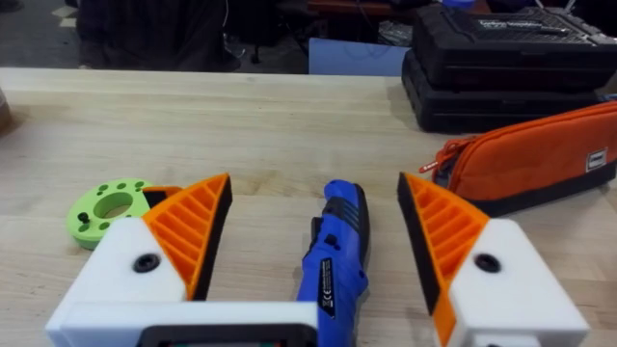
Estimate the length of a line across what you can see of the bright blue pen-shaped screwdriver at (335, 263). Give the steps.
True size ~ 5.2 cm
Endpoints: (303, 259), (364, 267)
Size in pixels = sqrt((364 - 303)**2 + (267 - 259)**2) = 62 px
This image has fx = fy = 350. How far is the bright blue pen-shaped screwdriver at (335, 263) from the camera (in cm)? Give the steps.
Distance from the camera = focal length * true size / size in pixels = 350 * 5.2 / 62 = 29.4 cm
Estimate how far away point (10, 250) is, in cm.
34.7
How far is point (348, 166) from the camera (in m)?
0.444
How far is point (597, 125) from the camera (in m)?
0.354
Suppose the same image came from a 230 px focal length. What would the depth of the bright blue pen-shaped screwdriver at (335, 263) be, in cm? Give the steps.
Distance from the camera = focal length * true size / size in pixels = 230 * 5.2 / 62 = 19.3 cm
